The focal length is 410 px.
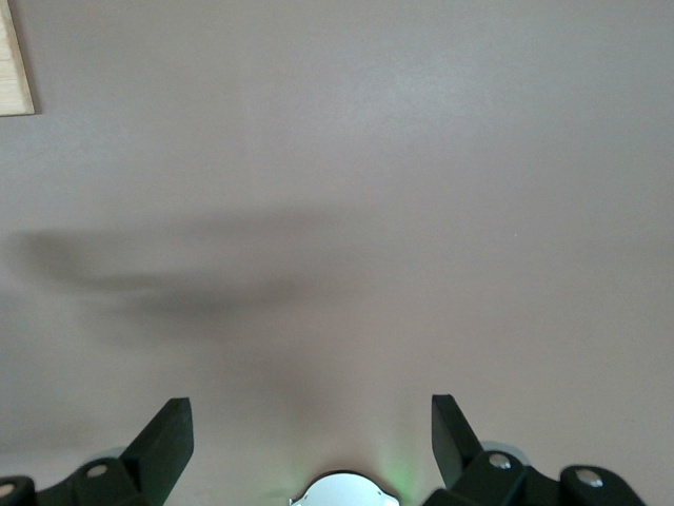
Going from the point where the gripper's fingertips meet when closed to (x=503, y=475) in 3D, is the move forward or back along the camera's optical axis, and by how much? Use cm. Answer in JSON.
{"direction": "back", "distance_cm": 6.6}

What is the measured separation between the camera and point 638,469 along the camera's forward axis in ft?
2.231

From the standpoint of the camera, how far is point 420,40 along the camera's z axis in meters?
0.513

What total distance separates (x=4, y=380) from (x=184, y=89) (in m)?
0.550

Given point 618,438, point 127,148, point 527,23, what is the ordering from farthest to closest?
1. point 618,438
2. point 127,148
3. point 527,23

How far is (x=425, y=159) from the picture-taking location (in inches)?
21.75

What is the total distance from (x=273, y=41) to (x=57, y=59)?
28.4cm

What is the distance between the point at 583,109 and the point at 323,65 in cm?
34.6

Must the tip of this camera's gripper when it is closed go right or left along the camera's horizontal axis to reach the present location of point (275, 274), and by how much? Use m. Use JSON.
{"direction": "left", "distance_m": 0.084}

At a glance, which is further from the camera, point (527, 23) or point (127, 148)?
point (127, 148)

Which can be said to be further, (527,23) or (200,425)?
(200,425)

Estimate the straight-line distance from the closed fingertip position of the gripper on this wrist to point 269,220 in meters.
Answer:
0.437

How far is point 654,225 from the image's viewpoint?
0.571m

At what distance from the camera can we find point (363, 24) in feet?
1.671

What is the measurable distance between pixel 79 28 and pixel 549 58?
0.602 metres

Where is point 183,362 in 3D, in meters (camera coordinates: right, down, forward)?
(-0.246, 0.169, 0.640)

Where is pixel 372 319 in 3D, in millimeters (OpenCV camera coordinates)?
(49, 98, 616)

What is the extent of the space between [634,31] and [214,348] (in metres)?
0.718

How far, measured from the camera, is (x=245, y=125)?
544 mm

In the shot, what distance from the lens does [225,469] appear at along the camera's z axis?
0.694 meters

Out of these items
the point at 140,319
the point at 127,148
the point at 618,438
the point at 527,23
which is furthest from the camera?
the point at 618,438

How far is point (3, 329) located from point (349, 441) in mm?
573

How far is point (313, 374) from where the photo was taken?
64.2 cm

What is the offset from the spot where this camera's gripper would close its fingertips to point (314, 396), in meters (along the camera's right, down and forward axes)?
(-0.030, 0.168, 0.489)

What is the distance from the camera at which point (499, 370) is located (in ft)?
2.085

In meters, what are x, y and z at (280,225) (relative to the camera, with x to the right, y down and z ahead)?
(-0.084, -0.042, 0.579)

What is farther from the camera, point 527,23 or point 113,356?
point 113,356
